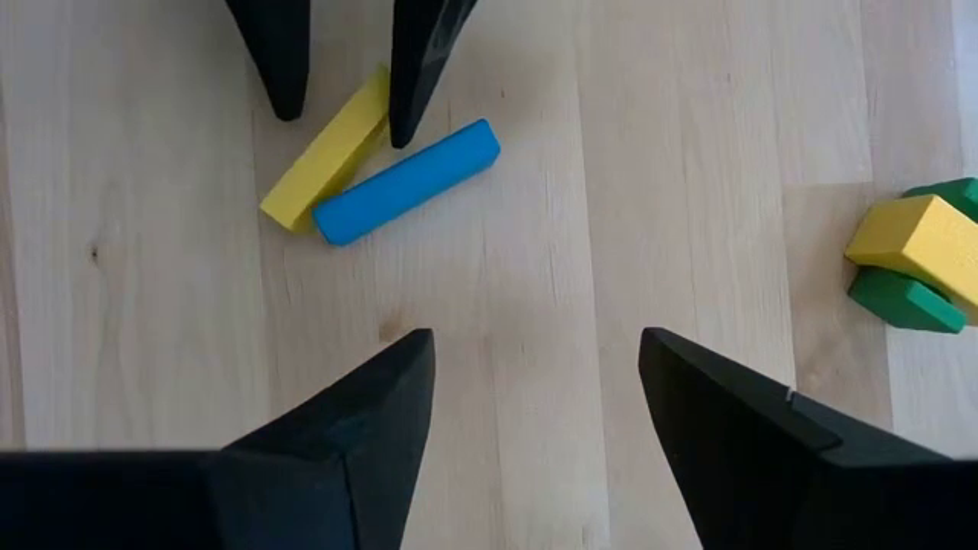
The fingertips would come level with the blue bar located at column 439, row 167 after a forward move of 9.7 cm.
The fingertips would come level with the green block located at column 902, row 300 after a forward move of 9.4 cm.
The left-right offset of the blue bar located at column 439, row 167 with respect to the end effector is 2.8 cm to the left.
To line up with the green block located at column 902, row 300, the gripper must shift right.
From the wrist cam's viewpoint, getting the tool on the blue bar located at column 439, row 167 means going up.
